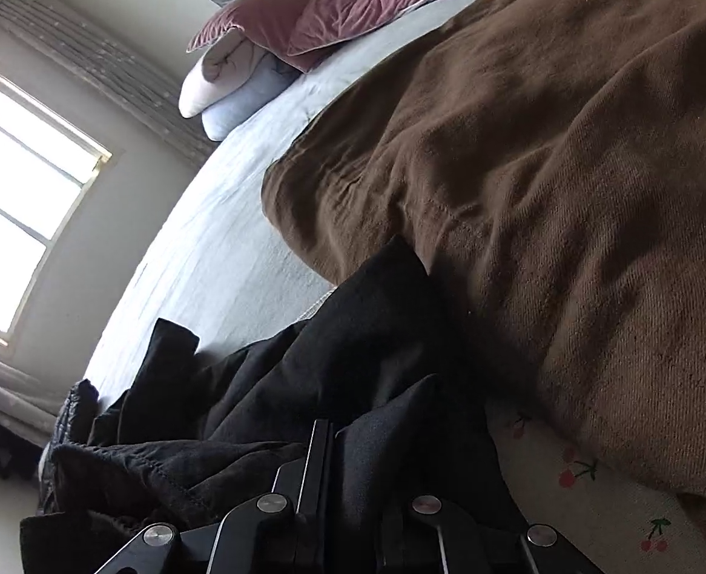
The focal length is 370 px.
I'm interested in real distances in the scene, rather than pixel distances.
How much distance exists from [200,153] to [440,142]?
2.294m

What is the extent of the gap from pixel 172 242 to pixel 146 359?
0.673m

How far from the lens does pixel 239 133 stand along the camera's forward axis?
1151 millimetres

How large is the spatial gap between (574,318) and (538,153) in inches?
3.04

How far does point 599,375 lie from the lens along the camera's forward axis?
9.1 cm

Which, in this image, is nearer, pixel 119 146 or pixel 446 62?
pixel 446 62

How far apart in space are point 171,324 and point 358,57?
0.670m

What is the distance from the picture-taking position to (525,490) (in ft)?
0.353

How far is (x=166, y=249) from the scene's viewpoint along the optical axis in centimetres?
88.9

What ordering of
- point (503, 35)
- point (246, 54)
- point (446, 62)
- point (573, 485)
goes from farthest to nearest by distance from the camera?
point (246, 54)
point (446, 62)
point (503, 35)
point (573, 485)

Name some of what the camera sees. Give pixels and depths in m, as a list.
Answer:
- brown garment [593,201]: 0.099 m

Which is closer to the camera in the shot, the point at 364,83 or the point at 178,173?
the point at 364,83

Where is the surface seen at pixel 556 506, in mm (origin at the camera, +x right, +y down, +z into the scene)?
(70, 72, 97)

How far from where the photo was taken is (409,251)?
6.03 inches

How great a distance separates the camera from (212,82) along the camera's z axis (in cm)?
99.0

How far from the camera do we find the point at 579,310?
9.8cm

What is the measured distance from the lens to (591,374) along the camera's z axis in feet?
0.305

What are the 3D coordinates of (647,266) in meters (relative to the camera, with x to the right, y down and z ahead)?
(0.084, -0.009, 0.082)
